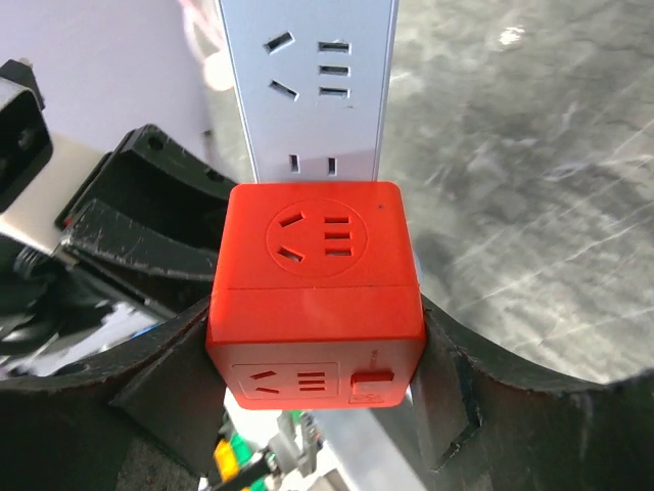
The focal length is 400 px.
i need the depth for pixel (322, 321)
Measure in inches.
roughly 4.2 in
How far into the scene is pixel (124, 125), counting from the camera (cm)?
roughly 66.4 cm
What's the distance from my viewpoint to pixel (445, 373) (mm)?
roughly 86 mm
